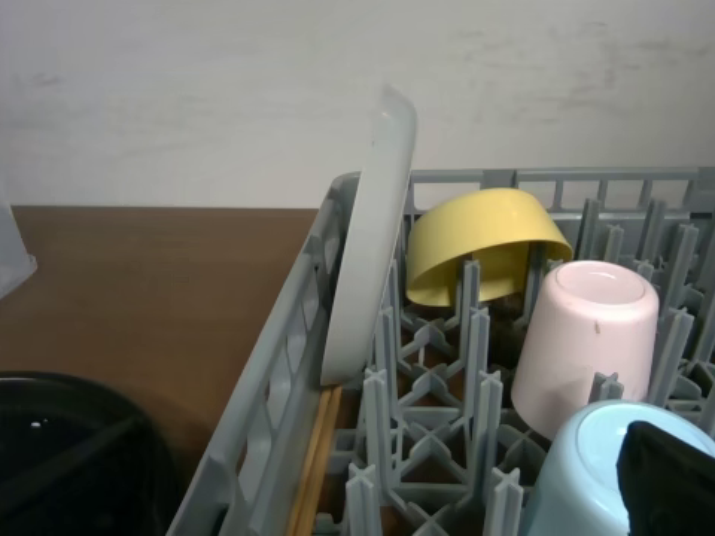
what sideways move puts the gripper in line with the pink cup, in centimetres? -> Approximately 10.0 cm right.
I need the approach-axis distance from the fingertips to the pink cup. (Unit: centimetres) -> About 13.2 cm.
